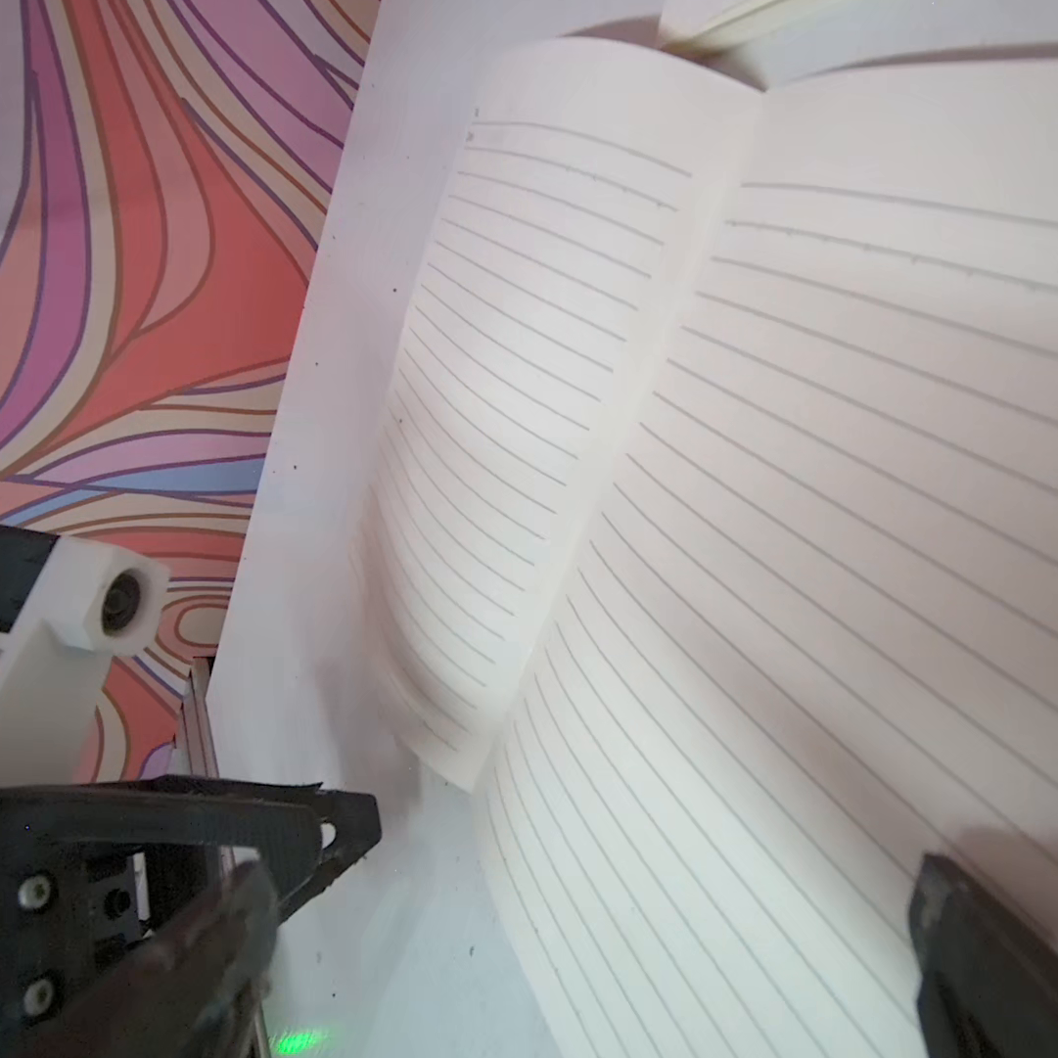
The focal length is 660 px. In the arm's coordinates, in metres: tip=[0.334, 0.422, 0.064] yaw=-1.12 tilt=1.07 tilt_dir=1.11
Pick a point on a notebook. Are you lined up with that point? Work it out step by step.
Notebook: at (971, 477)
Going straight down, the gripper lands at: (789, 861)
Error right in the image: about 0.043 m
Error up in the image: about 0.060 m
Image right, in the arm's axes = (cos(yaw), sin(yaw)) = (cos(-1.12), sin(-1.12)) = (0.436, -0.900)
Image up, in the arm's axes = (-sin(yaw), cos(yaw)) = (0.900, 0.436)
Move = error right * image right + error up * image up = 0.043 * (0.436, -0.900) + 0.060 * (0.900, 0.436) = (0.073, -0.013) m
Target = tip + move = (0.334, 0.422) + (0.073, -0.013) = (0.407, 0.409) m
Length of the move = sqrt(0.073^2 + (-0.013)^2) = 0.074 m
Lined up (within 0.02 m)? 0.074 >= 0.02, so no
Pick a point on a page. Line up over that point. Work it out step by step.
Page: at (605, 134)
Going straight down, the gripper lands at: (789, 861)
Error right in the image: about -0.041 m
Error up in the image: about 0.188 m
Image right, in the arm's axes = (cos(yaw), sin(yaw)) = (cos(-1.12), sin(-1.12)) = (0.436, -0.900)
Image up, in the arm's axes = (-sin(yaw), cos(yaw)) = (0.900, 0.436)
Move = error right * image right + error up * image up = -0.041 * (0.436, -0.900) + 0.188 * (0.900, 0.436) = (0.151, 0.119) m
Target = tip + move = (0.334, 0.422) + (0.151, 0.119) = (0.485, 0.541) m
Length of the move = sqrt(0.151^2 + 0.119^2) = 0.192 m
Lined up already (within 0.02 m)? 0.192 >= 0.02, so no
